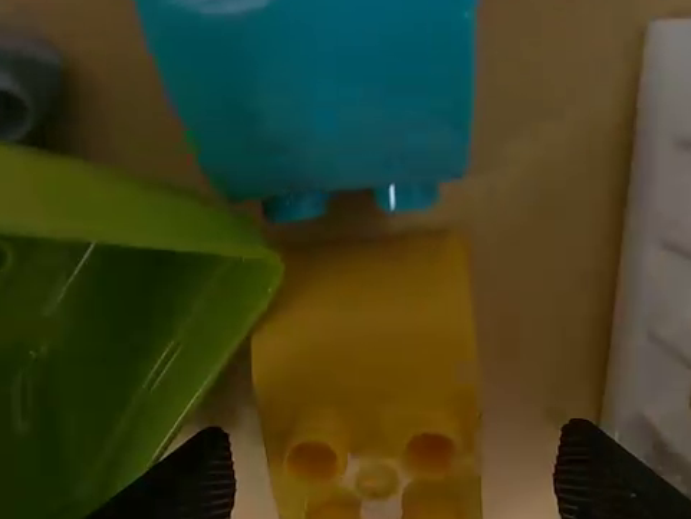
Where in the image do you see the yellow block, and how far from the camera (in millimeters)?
(372,361), 78 millimeters

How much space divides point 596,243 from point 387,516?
0.056 metres

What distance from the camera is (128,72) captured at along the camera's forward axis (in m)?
0.086

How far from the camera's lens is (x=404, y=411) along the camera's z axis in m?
0.079

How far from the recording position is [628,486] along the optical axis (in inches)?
2.63

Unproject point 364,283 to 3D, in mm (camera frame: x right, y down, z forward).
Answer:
(3, 4, 83)

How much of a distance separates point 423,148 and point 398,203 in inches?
0.41

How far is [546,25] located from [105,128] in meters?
0.069

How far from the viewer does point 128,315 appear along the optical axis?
8.6 cm

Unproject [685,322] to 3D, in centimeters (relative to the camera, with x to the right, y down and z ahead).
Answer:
(5.9, 1.1, 9.2)

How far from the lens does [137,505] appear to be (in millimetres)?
69

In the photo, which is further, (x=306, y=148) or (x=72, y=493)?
(x=72, y=493)

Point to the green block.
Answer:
[7, 434]

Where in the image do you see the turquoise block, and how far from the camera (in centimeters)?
[326,58], 6.0 centimeters

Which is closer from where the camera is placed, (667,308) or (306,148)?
(306,148)

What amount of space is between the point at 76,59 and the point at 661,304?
101mm

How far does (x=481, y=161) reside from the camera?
8.9 centimetres

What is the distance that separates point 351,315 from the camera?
0.079 meters

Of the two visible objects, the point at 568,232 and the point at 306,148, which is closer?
the point at 306,148

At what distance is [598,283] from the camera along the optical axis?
9.5 cm
